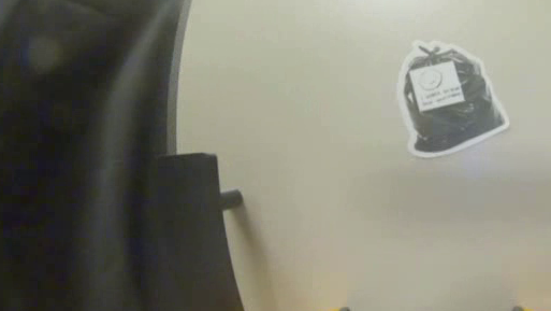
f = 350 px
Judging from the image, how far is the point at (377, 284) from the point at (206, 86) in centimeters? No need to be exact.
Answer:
Best guess: 16 cm.
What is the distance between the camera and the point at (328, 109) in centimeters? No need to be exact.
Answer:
The camera is 17 cm from the point at (328, 109).
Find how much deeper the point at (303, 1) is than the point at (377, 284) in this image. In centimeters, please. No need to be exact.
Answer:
Depth difference is 4 cm.
